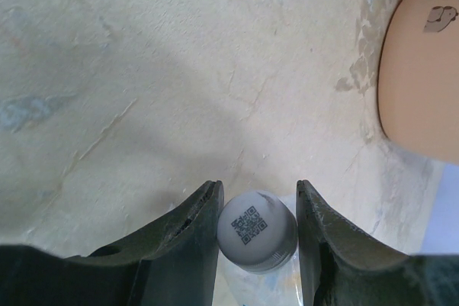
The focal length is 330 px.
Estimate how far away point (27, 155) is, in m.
0.125
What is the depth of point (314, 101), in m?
0.275
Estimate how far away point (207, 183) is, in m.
0.133
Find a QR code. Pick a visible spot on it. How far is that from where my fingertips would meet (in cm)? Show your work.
Where the fingertips would meet: pixel (259, 185), depth ≈ 14.8 cm
QR code: pixel (250, 224), depth ≈ 12.1 cm
Forward = object depth - fingertip depth = 12.1 - 14.8 = -2.7 cm
Right of the fingertips ≈ -0.2 cm
Down from the fingertips ≈ 1.0 cm
Straight-line distance = √(forward² + right² + down²) = √((-2.7)² + (-0.2)² + 1.0²) = 2.9 cm
